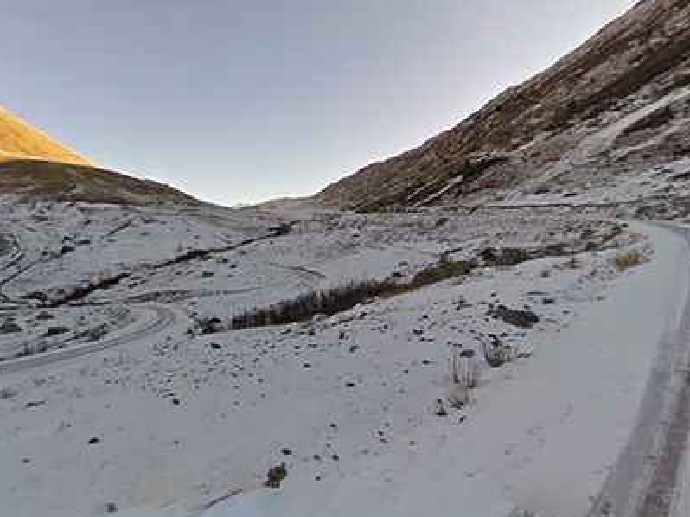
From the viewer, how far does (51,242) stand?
2314 inches

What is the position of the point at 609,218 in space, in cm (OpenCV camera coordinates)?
(1565, -241, 3991)

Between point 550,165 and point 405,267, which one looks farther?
point 550,165

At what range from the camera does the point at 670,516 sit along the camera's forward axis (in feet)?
16.3

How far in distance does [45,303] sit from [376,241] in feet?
76.6

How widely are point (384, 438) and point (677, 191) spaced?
4395 cm

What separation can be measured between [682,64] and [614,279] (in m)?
73.8

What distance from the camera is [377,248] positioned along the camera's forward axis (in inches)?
1636

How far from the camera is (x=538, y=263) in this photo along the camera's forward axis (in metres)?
22.2

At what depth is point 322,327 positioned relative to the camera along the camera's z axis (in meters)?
15.2

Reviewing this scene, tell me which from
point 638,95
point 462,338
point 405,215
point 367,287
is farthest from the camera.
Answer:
point 638,95

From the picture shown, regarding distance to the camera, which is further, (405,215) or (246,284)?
(405,215)

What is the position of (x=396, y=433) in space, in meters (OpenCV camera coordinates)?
(0.54, 1.98, 7.10)

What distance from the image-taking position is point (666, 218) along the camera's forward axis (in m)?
39.1

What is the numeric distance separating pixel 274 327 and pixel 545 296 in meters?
7.29

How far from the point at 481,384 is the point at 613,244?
2096cm

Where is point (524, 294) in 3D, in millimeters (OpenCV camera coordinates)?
(4174, 872, 15485)

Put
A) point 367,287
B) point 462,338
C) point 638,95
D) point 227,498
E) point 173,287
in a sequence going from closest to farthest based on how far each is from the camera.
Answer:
point 227,498
point 462,338
point 367,287
point 173,287
point 638,95

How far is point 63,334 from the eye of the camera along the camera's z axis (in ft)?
90.4

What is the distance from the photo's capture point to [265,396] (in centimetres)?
918

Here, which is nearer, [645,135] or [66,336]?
[66,336]

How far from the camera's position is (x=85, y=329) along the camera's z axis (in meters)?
28.4

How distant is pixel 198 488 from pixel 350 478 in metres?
1.49
